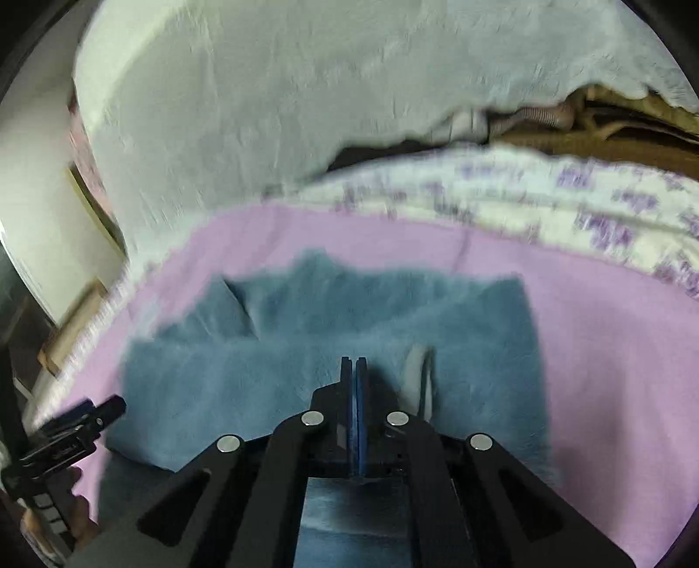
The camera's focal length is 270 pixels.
Query: distance camera pixel (x=525, y=343)
Use a full sentence.
Result: From the lens, pixel (x=525, y=343) is about 12.1 cm away.
Query: how about pixel (x=457, y=222), is it farther than 46 cm from the camera
Write 1 for yes and 0 for no.
Result: 0
Query: Could you estimate how far pixel (x=248, y=234) is from the camera? Use a full sentence.
Result: The depth of pixel (x=248, y=234) is 40.0 cm.
Query: what's the gap in depth from pixel (x=329, y=517) to pixel (x=195, y=338)
Use a full sentence.
Result: The depth of pixel (x=195, y=338) minus the depth of pixel (x=329, y=517) comes out to 13.8 cm.
Query: Which of these is closer to the viewer: pixel (x=336, y=313) or pixel (x=452, y=284)? Use a full sentence.
Result: Between pixel (x=452, y=284) and pixel (x=336, y=313), the nearer to the camera turns out to be pixel (x=452, y=284).
